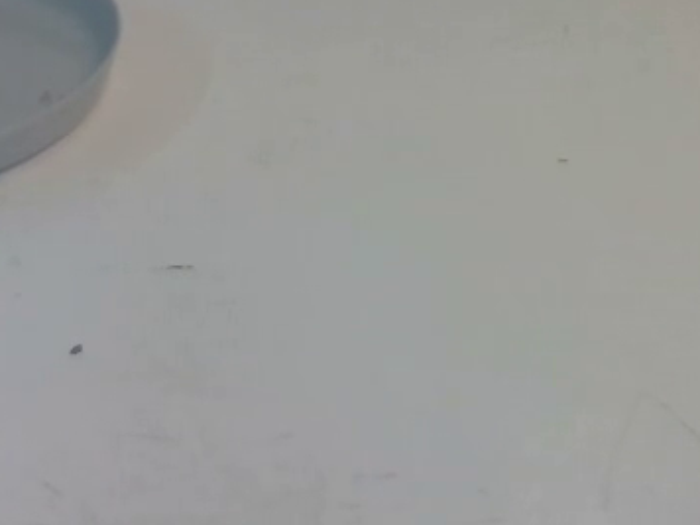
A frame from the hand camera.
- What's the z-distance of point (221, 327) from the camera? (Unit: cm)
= 35.3
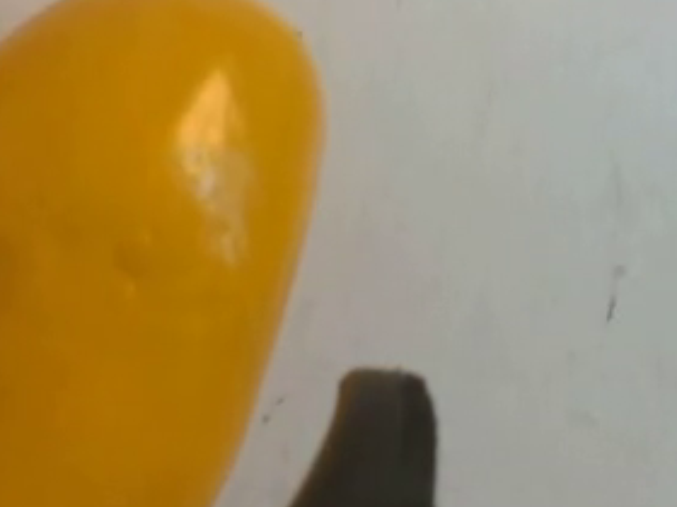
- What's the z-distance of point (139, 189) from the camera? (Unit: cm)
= 21.5
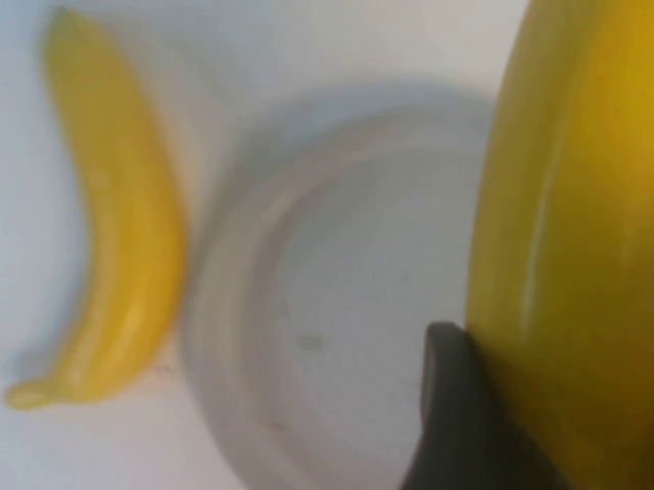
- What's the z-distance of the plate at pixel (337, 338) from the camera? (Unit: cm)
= 27.7
